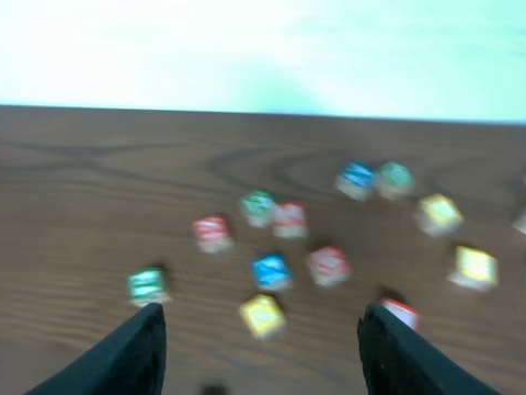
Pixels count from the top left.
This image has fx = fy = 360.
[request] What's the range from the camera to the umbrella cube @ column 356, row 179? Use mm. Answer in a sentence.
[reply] That's 436 mm.
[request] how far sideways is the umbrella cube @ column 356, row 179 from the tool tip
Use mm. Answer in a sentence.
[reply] I'd say 118 mm to the right.
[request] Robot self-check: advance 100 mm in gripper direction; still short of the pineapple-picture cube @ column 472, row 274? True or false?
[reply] true
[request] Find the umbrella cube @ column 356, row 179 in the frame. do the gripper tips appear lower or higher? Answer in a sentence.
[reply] The gripper tips are lower in the frame.
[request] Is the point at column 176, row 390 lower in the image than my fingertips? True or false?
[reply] True.
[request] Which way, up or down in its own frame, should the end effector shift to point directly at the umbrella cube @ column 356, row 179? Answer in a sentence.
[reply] For pointing at the umbrella cube @ column 356, row 179, the required vertical shift in the tool frame is down.
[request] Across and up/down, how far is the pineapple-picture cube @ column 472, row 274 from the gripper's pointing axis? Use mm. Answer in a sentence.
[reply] Move 223 mm to the right and 163 mm down.
